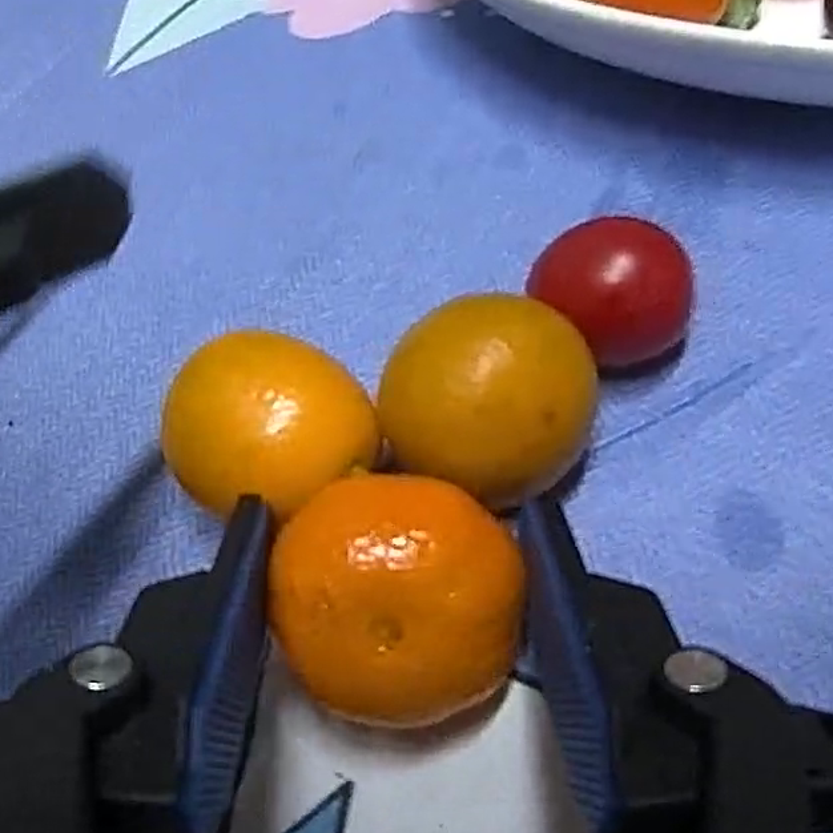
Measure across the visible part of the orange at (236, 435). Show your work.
Physical span ≈ 3.4 cm
Opposite edges: (174, 473), (346, 370)
Span in the image = sqrt((346 - 174)^2 + (473 - 370)^2) = 200 px
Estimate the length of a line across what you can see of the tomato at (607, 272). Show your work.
Physical span ≈ 2.9 cm
Opposite edges: (567, 231), (678, 344)
Span in the image = sqrt((678 - 567)^2 + (344 - 231)^2) = 158 px
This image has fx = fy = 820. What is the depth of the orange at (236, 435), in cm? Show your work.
Distance from the camera = focal length * physical span / span in the image = 820 * 3.4 / 200 = 13.9 cm
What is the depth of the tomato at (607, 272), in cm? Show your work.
Distance from the camera = focal length * physical span / span in the image = 820 * 2.9 / 158 = 15.1 cm
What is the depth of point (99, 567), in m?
0.152
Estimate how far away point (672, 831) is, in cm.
6.4
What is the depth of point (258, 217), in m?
0.211
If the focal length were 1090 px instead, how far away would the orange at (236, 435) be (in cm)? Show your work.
Distance from the camera = focal length * physical span / span in the image = 1090 * 3.4 / 200 = 18.5 cm
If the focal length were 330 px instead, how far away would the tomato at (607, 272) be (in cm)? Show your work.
Distance from the camera = focal length * physical span / span in the image = 330 * 2.9 / 158 = 6.1 cm
